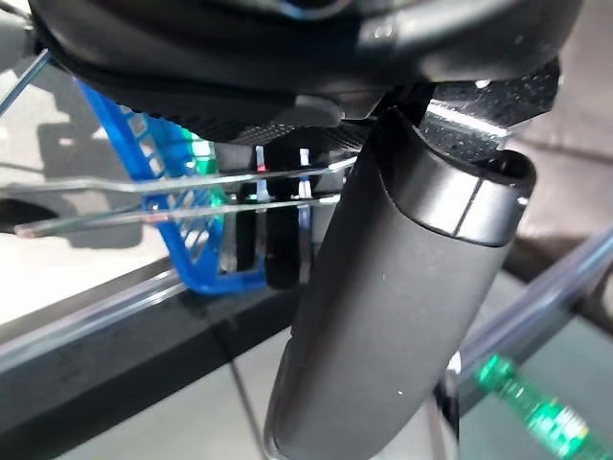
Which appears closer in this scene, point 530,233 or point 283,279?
point 283,279

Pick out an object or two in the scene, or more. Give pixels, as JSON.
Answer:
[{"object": "wire handles", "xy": [146, 186]}]

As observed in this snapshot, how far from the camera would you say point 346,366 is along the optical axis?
0.295 ft

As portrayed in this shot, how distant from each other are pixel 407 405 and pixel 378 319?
0.03m

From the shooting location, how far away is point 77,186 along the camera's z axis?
1.791ft

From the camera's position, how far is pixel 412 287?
0.255ft

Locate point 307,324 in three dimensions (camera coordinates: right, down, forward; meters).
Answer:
(-0.002, 0.031, 0.098)

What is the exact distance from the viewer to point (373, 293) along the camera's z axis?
8.1 cm

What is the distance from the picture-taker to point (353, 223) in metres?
0.08

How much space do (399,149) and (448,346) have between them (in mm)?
54

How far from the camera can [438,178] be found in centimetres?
6.7

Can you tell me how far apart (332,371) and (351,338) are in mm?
14

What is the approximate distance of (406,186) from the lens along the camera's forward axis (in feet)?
0.23

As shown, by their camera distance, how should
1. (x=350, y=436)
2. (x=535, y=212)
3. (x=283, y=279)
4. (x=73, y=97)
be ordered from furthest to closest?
1. (x=535, y=212)
2. (x=73, y=97)
3. (x=283, y=279)
4. (x=350, y=436)

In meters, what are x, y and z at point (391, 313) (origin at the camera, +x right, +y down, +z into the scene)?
(0.020, 0.023, 0.081)

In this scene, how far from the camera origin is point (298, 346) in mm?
103

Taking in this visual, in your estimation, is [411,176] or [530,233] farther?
[530,233]
